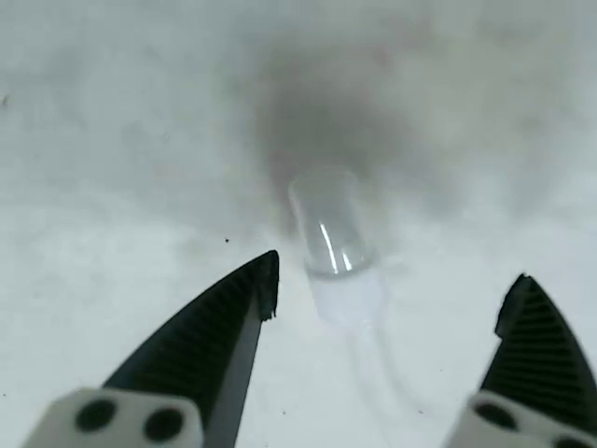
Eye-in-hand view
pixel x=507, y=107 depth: 131 mm
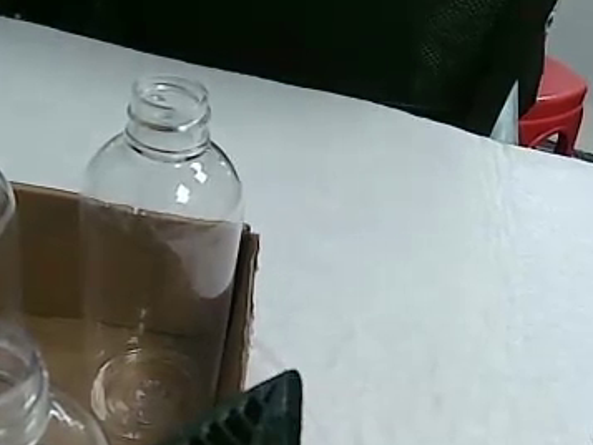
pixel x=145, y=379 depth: 215 mm
